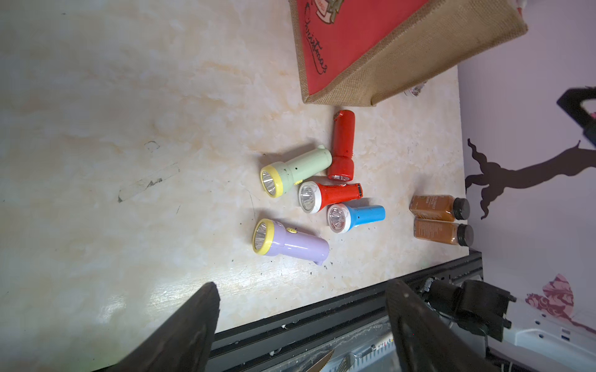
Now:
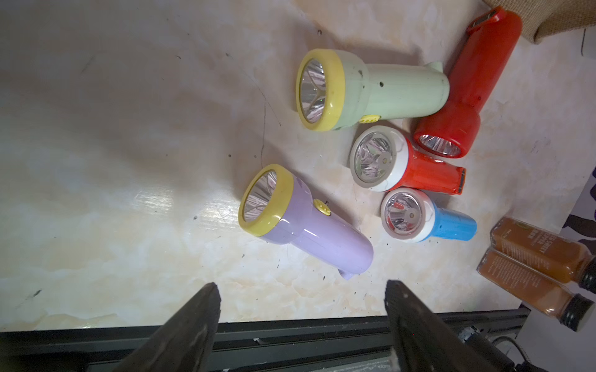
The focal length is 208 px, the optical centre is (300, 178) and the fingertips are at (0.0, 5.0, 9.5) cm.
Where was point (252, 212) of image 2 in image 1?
[259, 245]
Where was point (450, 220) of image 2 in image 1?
[364, 211]
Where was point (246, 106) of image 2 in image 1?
[242, 199]
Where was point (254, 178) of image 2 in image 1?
[255, 229]
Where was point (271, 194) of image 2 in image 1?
[265, 234]
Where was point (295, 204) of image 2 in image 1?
[277, 233]
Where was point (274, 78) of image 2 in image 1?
[251, 181]
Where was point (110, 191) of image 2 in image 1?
[193, 259]
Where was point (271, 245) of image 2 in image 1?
[273, 263]
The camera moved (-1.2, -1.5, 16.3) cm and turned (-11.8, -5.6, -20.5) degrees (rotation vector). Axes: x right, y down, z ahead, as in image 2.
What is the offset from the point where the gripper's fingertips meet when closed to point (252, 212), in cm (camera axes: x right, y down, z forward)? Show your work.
In image 1: (259, 245)
Lens distortion: small, but non-square pixels can throw off triangulation
Depth: about 12.7 cm
Right of the camera: about -2.9 cm
Down from the camera: about 1.9 cm
Offset = (right, down, depth) - fingertips = (-2.9, 1.9, 12.7) - (0.0, 5.0, 9.5) = (-2.9, -3.1, 3.2) cm
Would the fingertips close on that exact spot? no
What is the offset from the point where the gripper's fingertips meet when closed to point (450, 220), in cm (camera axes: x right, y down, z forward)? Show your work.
In image 1: (364, 211)
Lens distortion: small
Without the rotation = (364, 211) rotated by (11.8, 5.6, 20.5) degrees = (377, 193)
Shift in x = 377 - 450 = -73 px
Pixels from centre = 377 - 300 = 77 px
Depth = (focal length * move right - pixels from centre * move ahead) / shift = (208 * (-1.2) - 77 * 16.3) / (-73) = (-249.6 - 1255.1) / (-73) = -1504.7 / (-73) = 20.6 cm
Right of the camera: about 14.9 cm
Down from the camera: about 3.9 cm
Offset = (right, down, depth) - fingertips = (14.9, 3.9, 20.6) - (0.0, 5.0, 9.5) = (14.9, -1.1, 11.1) cm
Would the fingertips close on that exact spot? no
